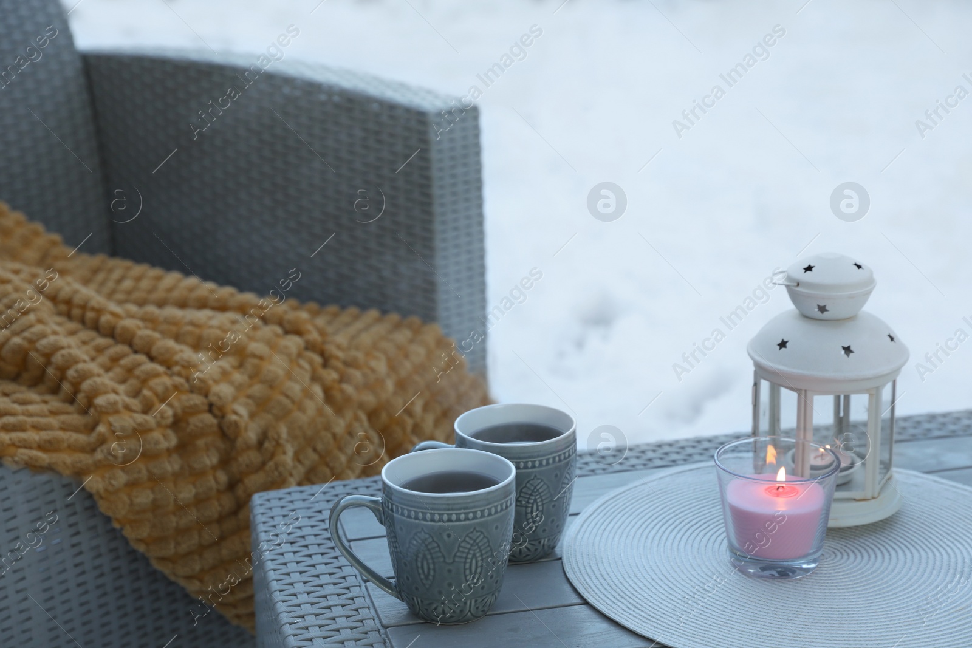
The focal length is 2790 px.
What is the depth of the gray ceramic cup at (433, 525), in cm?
196.5
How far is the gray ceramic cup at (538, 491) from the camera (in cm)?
204.0
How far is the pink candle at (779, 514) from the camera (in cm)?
199.2
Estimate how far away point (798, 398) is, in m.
2.07
